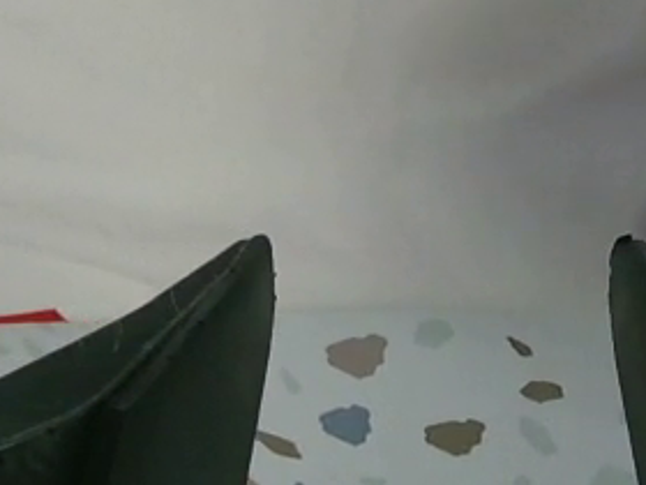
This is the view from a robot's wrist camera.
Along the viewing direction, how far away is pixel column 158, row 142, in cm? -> 22.0 cm.
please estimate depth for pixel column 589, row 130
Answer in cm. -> 15.8 cm.
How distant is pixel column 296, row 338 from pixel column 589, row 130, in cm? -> 10.3 cm.
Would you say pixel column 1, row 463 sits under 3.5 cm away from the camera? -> No.
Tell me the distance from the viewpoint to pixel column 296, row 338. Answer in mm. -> 234 mm.
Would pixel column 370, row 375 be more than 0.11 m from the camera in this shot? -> Yes.
